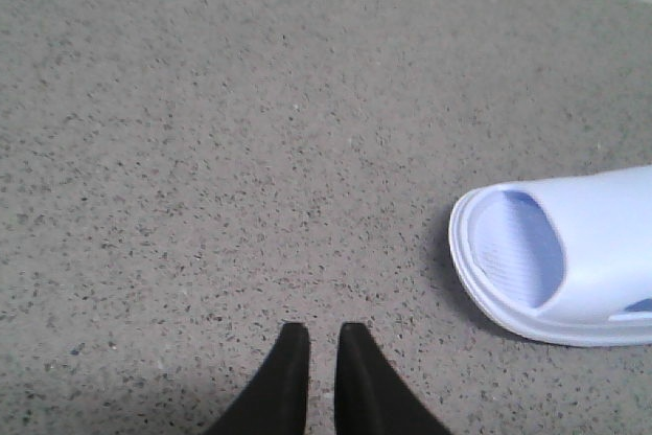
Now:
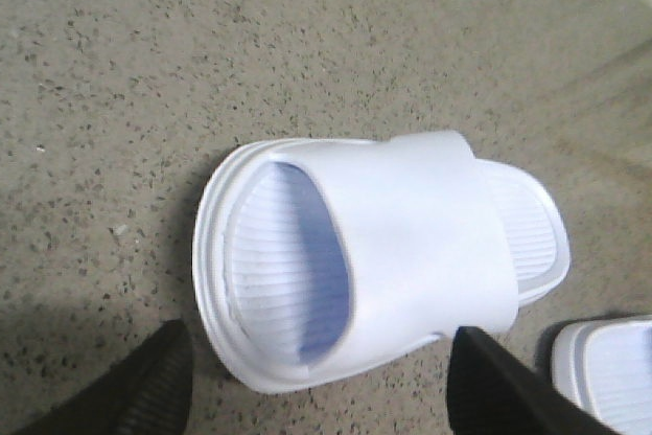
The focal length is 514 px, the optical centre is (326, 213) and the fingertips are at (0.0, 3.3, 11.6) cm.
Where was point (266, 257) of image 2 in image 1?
[500, 247]
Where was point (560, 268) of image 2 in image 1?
out of view
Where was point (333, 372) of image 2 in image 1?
[557, 315]
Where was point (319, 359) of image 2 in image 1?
[544, 304]
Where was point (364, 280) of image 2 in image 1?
[574, 252]
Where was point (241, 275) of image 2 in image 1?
[482, 250]
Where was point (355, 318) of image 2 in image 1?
[568, 274]
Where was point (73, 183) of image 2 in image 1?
[379, 209]
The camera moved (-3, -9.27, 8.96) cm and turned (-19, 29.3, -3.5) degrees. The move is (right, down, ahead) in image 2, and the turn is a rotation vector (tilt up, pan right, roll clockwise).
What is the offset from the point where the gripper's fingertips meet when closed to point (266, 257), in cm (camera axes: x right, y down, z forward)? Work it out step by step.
Match in image 1: (500, 247)
Lens distortion: small
Corrected for the turn = (500, 247) rotated by (19, -29.3, 3.5) degrees = (232, 74)
Disparity in y = 74 - 257 = -183 px
Pixels from centre = 74 - 213 = -139 px
Depth = (focal length * move down - pixels from centre * move ahead) / disparity = (514 * (-9.27) - (-139) * 8.96) / (-183) = (-4764.78 - (-1245.44)) / (-183) = -3519.34 / (-183) = 19.2 cm
Right of the camera = (x - centre x) * depth / focal length = (266 - 326) * 19.2 / 514 = -2.2 cm
Down from the camera = (y - centre y) * depth / focal length = (257 - 213) * 19.2 / 514 = 1.6 cm
From the fingertips = (right, down, depth) - fingertips = (-2.2, 1.6, 19.2) - (0.0, 3.3, 11.6) = (-2.2, -1.7, 7.6) cm
Would closing now pinch that exact spot? no
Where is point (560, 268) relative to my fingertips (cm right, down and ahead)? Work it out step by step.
Match in image 1: out of view, so can't triangulate
Estimated depth ~ 27.3 cm
Right of the camera = (x - centre x) * depth / focal length = (560 - 326) * 27.3 / 514 = 12.4 cm
Down from the camera = (y - centre y) * depth / focal length = (268 - 213) * 27.3 / 514 = 2.9 cm
From the fingertips = (right, down, depth) - fingertips = (12.4, 2.9, 27.3) - (0.0, 3.3, 11.6) = (12.4, -0.4, 15.7) cm
Would closing now pinch that exact spot? no
